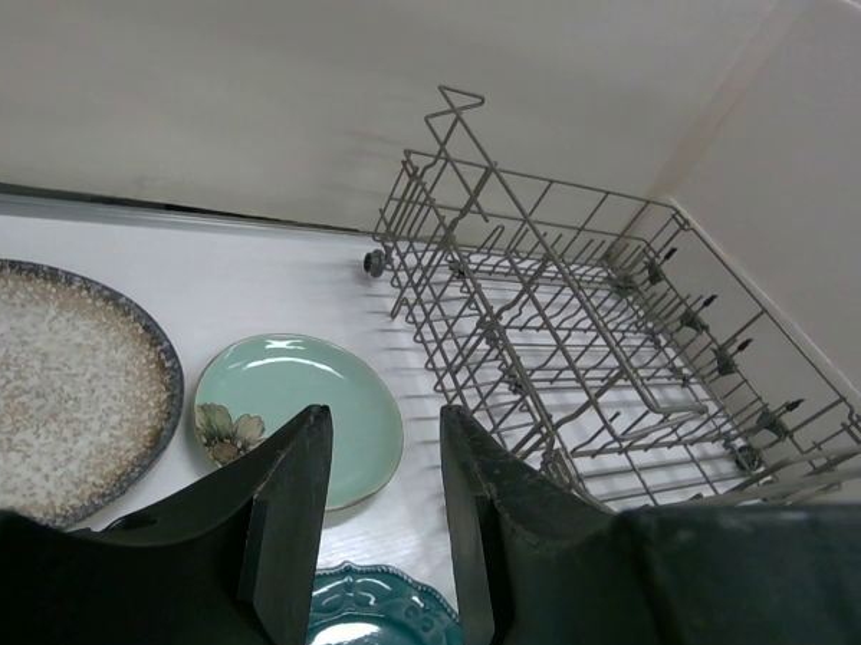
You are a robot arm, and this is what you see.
Q1. how far sideways is the mint green plate at pixel column 262, row 379 from the tool tip
I need it in inches. Use a full sentence.
A1. The side-to-side move that centers the gripper on the mint green plate at pixel column 262, row 379 is 5 in to the left.

Q2. How far forward along the gripper's pointing direction does the mint green plate at pixel column 262, row 379 sit relative to the gripper's fingertips? I need it in inches. Use a full sentence.
A2. The axial distance from the jaws to the mint green plate at pixel column 262, row 379 is 10 in.

Q3. The dark teal plate at pixel column 383, row 631: nearer than 20 in to the end effector's fingertips?
A3. Yes

Q4. What's the distance to the speckled beige plate at pixel column 63, row 379 from the camera position? I need it in inches. Use a full sentence.
A4. In camera coordinates, the speckled beige plate at pixel column 63, row 379 has a depth of 18 in.

Q5. How far should you strafe to line up with the speckled beige plate at pixel column 63, row 379? I need it in inches. Use a full sentence.
A5. The off-center distance of the speckled beige plate at pixel column 63, row 379 from the gripper centerline is 11 in to the left.

